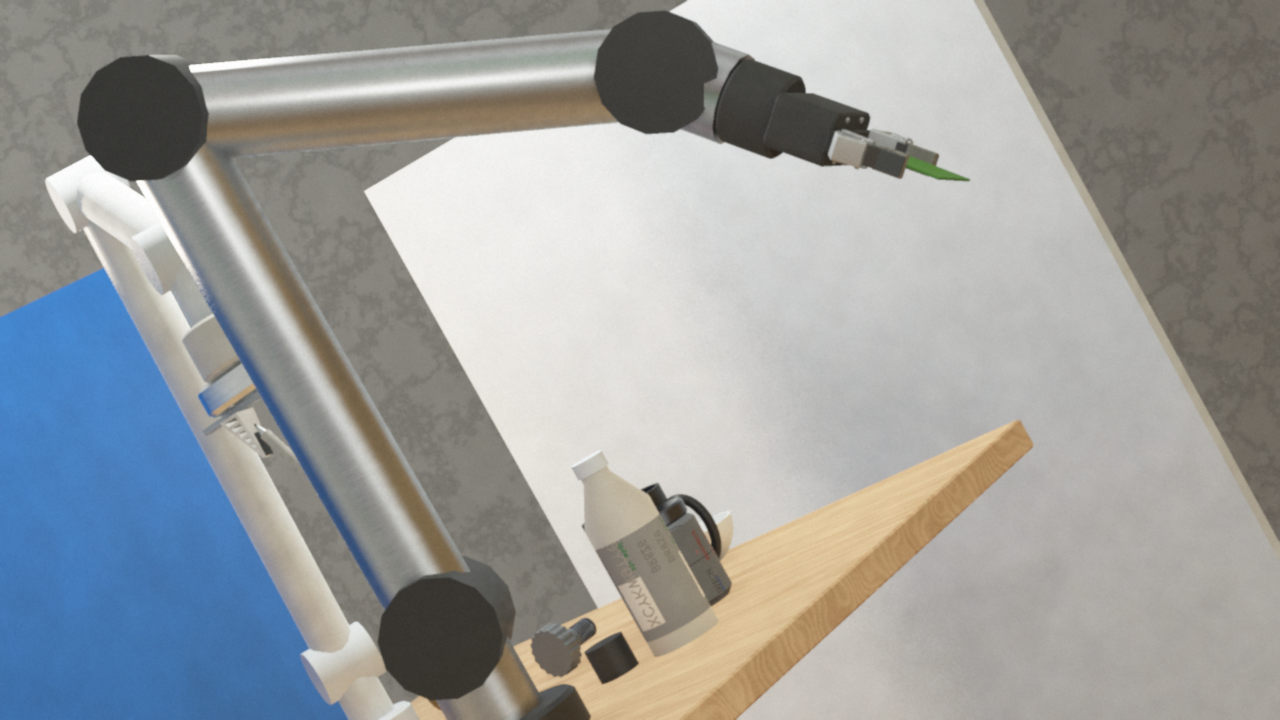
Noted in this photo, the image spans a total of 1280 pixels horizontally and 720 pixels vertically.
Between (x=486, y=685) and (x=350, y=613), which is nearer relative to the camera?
(x=486, y=685)

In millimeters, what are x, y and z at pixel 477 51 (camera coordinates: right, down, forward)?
(-131, -248, 2525)

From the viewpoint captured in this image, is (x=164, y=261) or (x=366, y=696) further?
(x=366, y=696)

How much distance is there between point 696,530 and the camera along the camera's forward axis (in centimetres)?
281.0

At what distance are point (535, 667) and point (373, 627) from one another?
2.305m

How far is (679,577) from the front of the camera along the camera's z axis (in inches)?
105.42

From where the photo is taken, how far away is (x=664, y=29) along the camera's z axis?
98.90 inches

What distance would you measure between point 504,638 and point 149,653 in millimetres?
754

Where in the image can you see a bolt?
(561, 646)

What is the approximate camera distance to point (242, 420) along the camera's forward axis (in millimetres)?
2700

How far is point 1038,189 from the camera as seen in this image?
316.8cm

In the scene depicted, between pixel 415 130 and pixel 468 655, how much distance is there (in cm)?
42.3

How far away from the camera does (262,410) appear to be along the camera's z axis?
17.346 feet

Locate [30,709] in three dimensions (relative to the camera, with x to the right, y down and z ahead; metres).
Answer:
(-0.585, 0.336, 3.013)

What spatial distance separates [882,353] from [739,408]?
0.632 feet

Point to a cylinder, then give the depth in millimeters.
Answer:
[611, 657], 2695 millimeters

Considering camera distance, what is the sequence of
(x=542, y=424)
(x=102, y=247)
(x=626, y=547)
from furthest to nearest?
(x=542, y=424)
(x=102, y=247)
(x=626, y=547)

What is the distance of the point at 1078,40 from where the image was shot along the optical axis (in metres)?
5.513

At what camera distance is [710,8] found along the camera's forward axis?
10.768ft
